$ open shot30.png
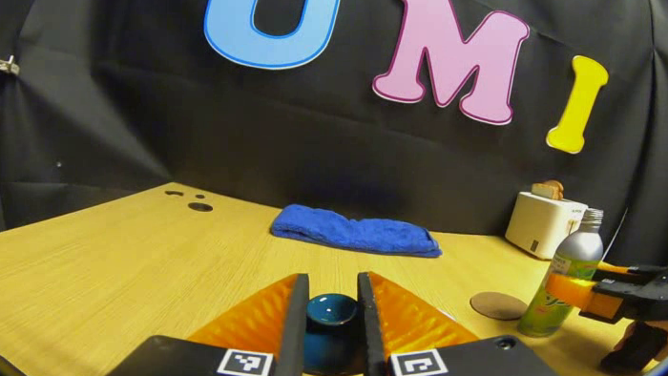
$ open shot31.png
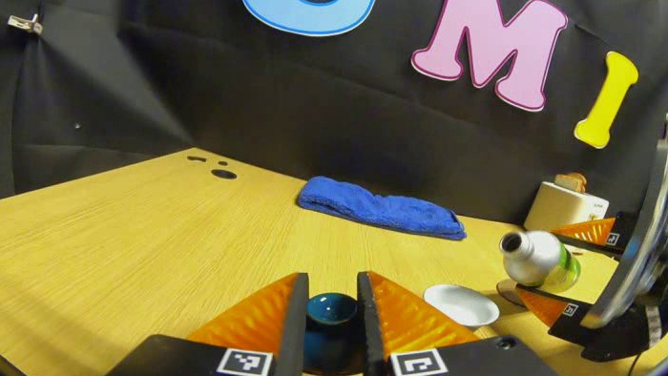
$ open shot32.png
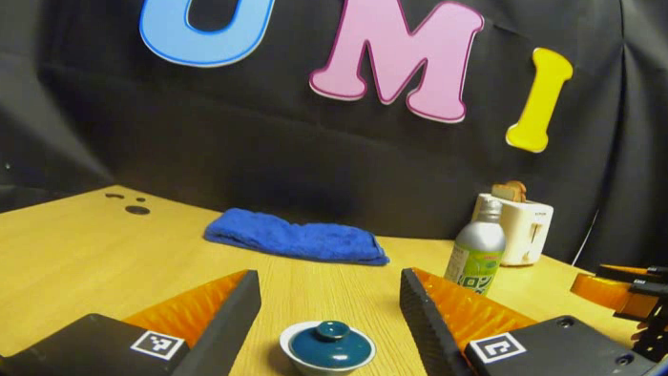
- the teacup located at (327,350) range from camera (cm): 21.5
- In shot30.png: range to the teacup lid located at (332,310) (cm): 11.8
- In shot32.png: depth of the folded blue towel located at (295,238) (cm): 62.5
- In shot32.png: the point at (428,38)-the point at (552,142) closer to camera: point at (428,38)
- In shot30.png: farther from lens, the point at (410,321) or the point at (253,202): point at (253,202)
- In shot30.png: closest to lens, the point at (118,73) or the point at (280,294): point at (280,294)
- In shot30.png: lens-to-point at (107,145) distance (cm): 59.7
